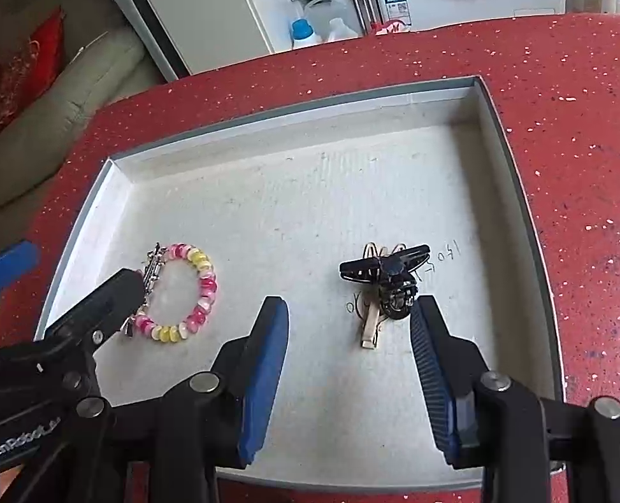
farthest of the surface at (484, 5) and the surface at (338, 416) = The surface at (484, 5)
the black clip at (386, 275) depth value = 17.2 cm
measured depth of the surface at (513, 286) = 16.2 cm
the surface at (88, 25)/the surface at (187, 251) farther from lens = The surface at (88, 25)
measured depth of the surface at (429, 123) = 23.2 cm
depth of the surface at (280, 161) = 26.3 cm
